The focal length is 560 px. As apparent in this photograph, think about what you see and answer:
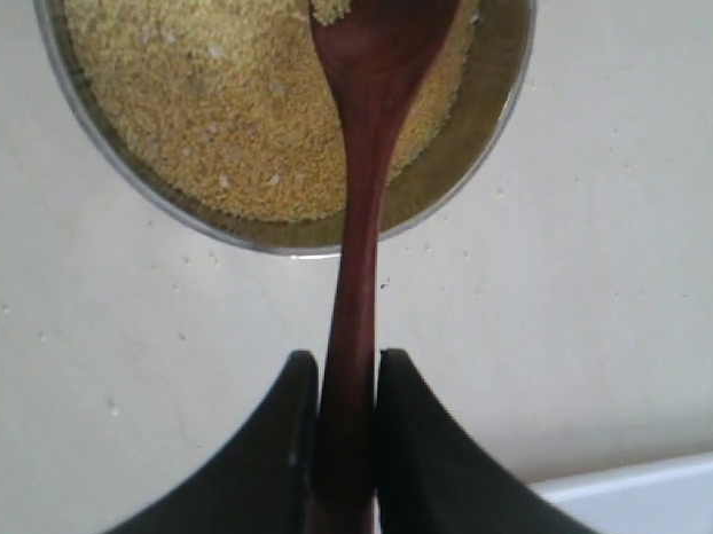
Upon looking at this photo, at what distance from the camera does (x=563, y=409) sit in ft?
1.014

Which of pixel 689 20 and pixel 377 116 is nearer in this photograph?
pixel 377 116

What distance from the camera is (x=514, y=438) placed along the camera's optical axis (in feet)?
0.983

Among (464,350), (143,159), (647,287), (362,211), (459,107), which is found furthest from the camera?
(647,287)

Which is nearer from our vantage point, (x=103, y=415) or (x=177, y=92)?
(x=177, y=92)

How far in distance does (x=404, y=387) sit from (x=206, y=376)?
0.144m

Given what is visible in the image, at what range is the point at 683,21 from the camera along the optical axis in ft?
0.918

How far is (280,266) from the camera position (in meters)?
0.227

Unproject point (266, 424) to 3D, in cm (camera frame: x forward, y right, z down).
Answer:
(8.8, -1.4, 2.4)

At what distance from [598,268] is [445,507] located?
10.17 inches

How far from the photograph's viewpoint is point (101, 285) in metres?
0.202

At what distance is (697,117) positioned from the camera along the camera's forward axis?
299 mm

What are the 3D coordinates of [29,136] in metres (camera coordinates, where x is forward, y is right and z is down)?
(0.182, -0.106, -0.042)

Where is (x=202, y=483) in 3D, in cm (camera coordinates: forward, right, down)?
(7.3, -1.9, 2.7)

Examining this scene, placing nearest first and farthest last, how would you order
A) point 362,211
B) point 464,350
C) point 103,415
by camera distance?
point 362,211
point 103,415
point 464,350

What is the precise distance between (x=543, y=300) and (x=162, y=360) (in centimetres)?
18.3

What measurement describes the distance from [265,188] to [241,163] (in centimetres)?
1.1

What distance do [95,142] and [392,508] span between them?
0.338 feet

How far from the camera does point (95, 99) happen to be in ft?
0.472

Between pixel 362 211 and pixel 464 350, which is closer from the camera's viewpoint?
pixel 362 211

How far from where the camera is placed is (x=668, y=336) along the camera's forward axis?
33.0 centimetres

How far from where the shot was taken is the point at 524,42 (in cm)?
17.3

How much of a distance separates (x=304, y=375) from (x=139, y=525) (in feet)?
0.145
